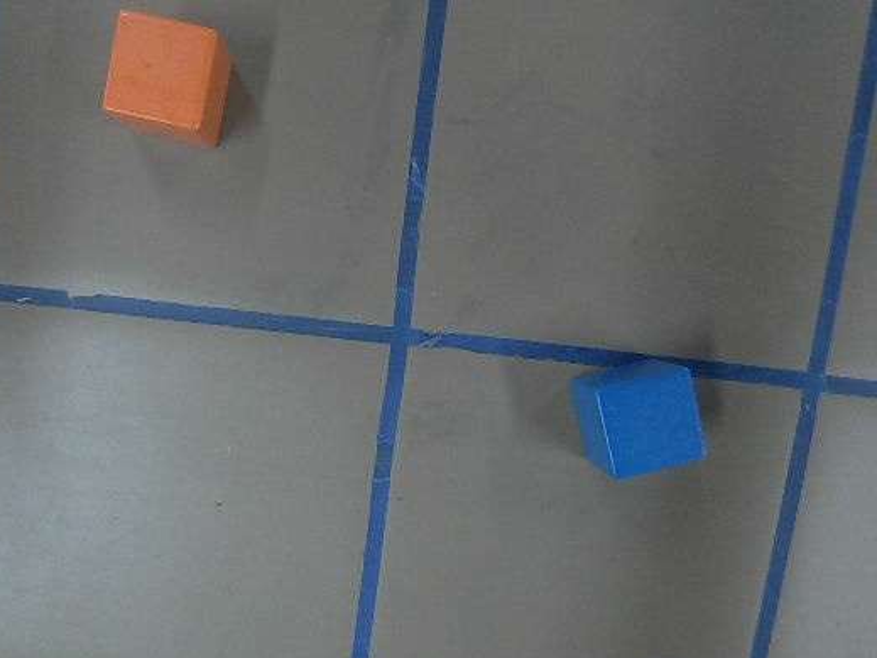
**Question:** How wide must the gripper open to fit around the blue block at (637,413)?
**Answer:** 6.0 centimetres.

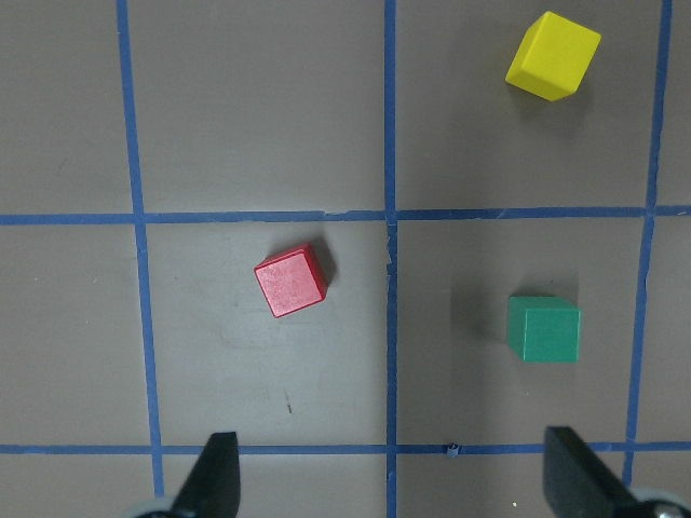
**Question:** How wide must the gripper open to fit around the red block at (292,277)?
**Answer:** 5.4 centimetres.

